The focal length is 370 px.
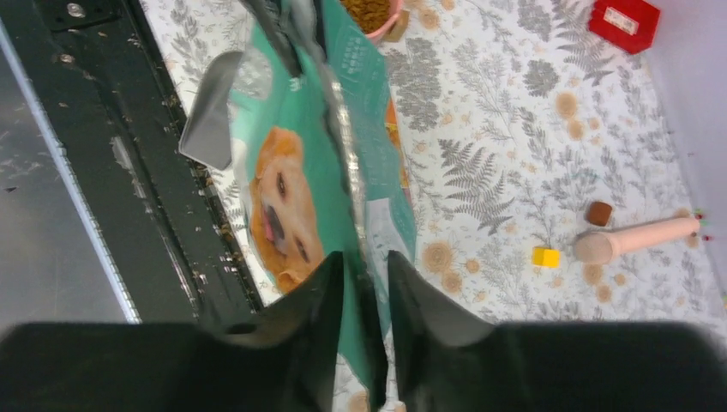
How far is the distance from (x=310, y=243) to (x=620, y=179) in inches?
23.76

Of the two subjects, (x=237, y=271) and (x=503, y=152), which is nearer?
(x=237, y=271)

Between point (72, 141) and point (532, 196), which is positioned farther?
point (532, 196)

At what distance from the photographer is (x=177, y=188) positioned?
0.44 meters

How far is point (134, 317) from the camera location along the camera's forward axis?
0.42m

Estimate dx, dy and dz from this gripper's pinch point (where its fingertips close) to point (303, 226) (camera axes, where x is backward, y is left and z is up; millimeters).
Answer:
(-36, 31, 10)

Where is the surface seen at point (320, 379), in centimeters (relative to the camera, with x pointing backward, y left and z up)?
(-9.2, 1.2, -4.2)

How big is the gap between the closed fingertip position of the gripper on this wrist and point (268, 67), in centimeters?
14.4

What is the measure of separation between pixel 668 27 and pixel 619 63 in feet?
0.28

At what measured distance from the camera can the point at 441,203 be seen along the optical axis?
1.701 ft

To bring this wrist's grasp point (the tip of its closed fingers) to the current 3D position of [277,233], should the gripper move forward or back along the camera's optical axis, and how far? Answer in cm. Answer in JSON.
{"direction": "forward", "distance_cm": 7.4}

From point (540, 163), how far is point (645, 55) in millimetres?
281

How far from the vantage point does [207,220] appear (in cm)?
44.5

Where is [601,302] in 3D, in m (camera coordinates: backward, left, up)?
(-0.581, -0.370, -0.146)

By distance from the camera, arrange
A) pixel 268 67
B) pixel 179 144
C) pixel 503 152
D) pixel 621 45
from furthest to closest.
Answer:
pixel 621 45
pixel 503 152
pixel 179 144
pixel 268 67

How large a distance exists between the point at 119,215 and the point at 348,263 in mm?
397

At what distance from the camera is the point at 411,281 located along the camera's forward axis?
105mm

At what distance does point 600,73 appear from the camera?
1.930ft

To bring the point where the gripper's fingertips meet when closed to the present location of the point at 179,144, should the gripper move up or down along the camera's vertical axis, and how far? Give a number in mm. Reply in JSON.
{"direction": "up", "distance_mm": 90}

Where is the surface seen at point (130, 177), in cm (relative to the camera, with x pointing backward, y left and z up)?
(-42.4, 27.2, 3.8)

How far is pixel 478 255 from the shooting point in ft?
1.74

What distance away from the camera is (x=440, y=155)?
0.52 meters

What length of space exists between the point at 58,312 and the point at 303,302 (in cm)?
46.3

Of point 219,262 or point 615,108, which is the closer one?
point 219,262

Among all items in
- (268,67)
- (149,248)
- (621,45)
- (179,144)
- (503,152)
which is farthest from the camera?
(621,45)

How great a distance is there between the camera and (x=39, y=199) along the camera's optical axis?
402 millimetres

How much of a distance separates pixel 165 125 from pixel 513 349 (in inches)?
19.24
